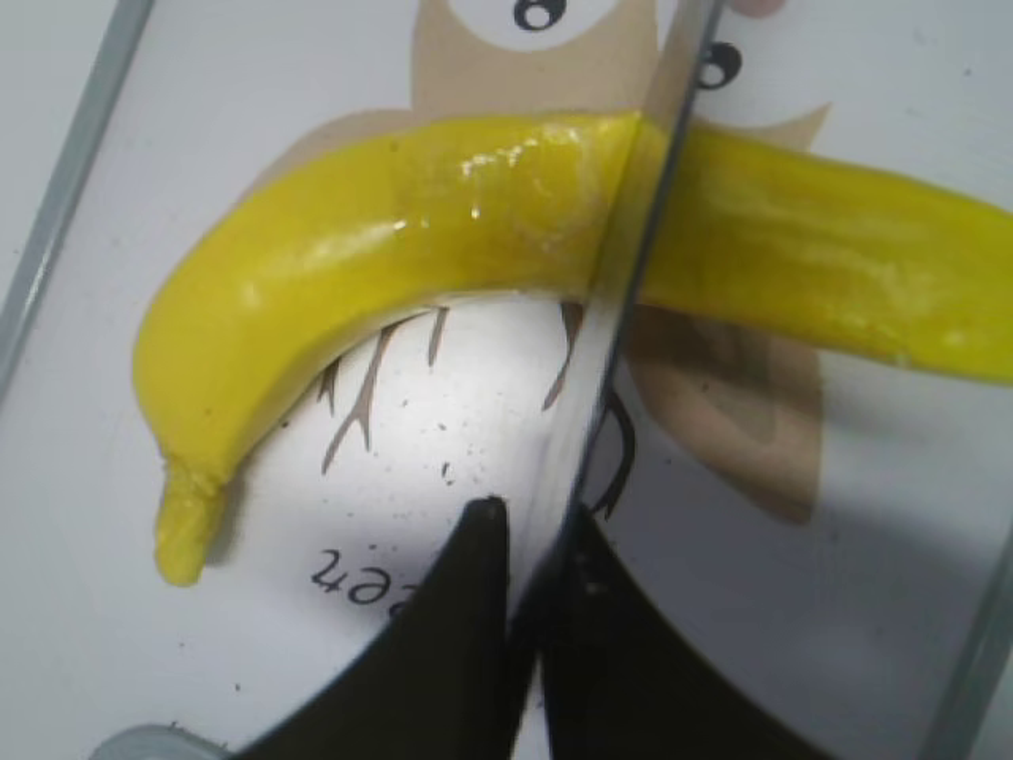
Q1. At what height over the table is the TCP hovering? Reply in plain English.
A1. The tips are 3 cm up.

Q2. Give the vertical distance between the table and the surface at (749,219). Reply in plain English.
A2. Its height is 2 cm.

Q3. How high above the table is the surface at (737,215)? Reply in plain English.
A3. It's 2 cm up.

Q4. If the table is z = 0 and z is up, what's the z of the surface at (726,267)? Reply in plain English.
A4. Its height is 2 cm.

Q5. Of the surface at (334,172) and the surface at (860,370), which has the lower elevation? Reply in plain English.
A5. The surface at (860,370) is lower.

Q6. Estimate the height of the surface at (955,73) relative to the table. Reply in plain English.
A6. It's 0 cm up.

